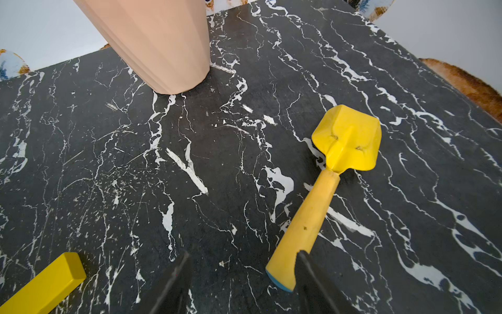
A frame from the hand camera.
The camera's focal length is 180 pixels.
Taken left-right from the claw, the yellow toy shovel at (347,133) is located 10.6 cm right.
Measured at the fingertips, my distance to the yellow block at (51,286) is 18.9 cm.
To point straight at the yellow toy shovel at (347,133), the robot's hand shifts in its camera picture up.
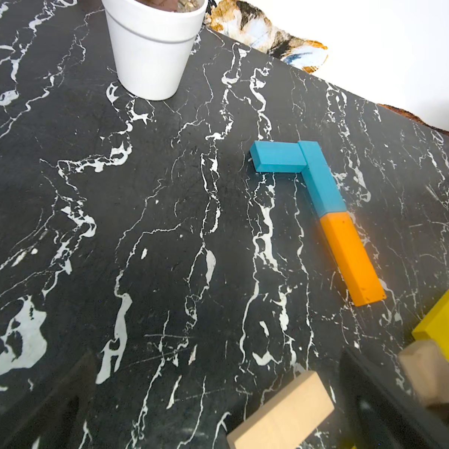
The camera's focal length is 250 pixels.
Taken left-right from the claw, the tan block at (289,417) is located 4.6 cm right.
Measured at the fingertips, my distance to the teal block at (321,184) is 22.5 cm.
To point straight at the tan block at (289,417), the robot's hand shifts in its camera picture down.
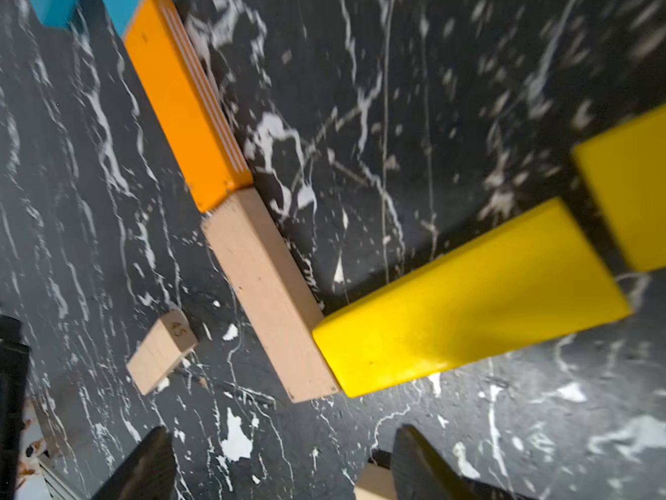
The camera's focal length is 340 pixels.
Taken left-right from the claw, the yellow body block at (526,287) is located 6.2 cm right.
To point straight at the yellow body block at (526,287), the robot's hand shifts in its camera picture up.
